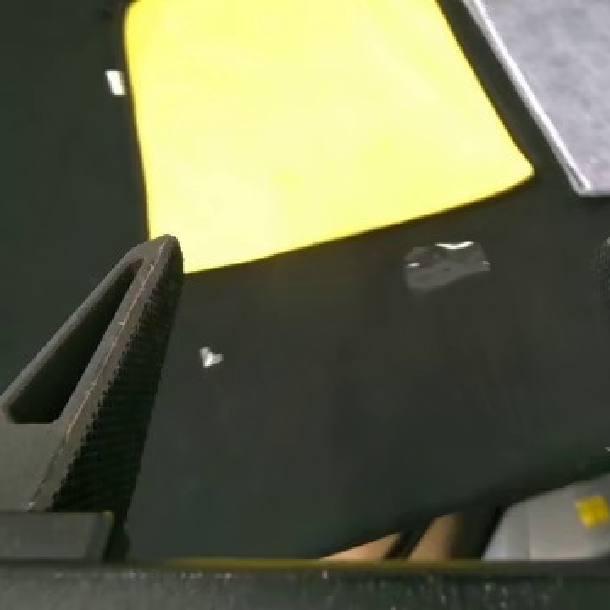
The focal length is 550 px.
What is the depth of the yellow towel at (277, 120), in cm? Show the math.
Physical size: about 28.2 cm
Endpoints: (139, 139), (484, 93)
Size in the image = sqrt((484 - 139)^2 + (139 - 93)^2) = 348 px
Depth = focal length * physical size / size in the image = 550 * 28.2 / 348 = 44.6 cm
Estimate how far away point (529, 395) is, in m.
0.352
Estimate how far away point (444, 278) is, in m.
0.386
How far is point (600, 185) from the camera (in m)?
0.407
